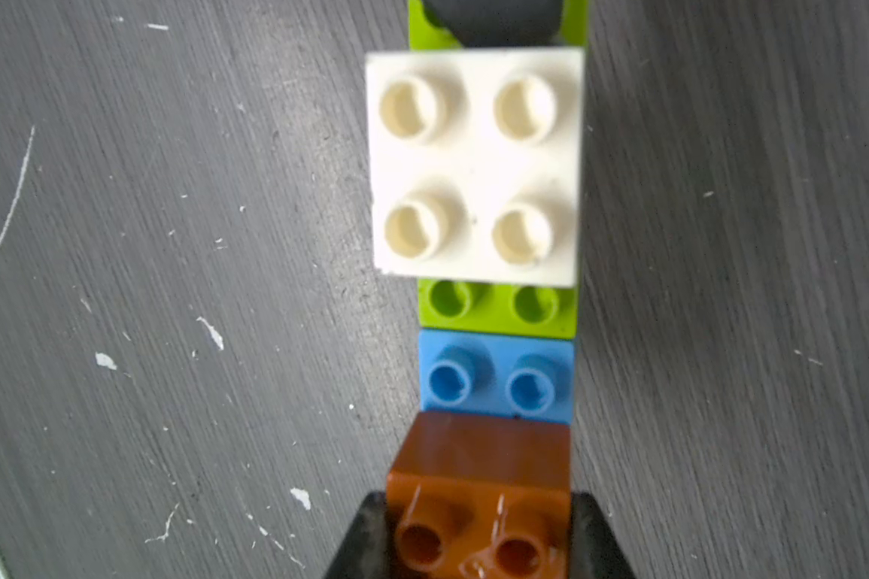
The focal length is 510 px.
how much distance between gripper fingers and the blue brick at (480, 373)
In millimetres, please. The blue brick at (480, 373) is 27 millimetres away.
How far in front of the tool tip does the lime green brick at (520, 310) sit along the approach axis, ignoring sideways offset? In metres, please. Around 0.014 metres to go.
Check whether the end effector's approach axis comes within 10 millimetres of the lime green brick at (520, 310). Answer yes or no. No.
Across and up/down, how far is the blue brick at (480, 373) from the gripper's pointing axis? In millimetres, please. Move the gripper 10 millimetres left and 22 millimetres up.
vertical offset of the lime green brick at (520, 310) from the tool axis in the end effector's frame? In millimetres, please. Shift 35 millimetres up.
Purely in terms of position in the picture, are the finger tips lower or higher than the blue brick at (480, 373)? The finger tips are lower in the picture.
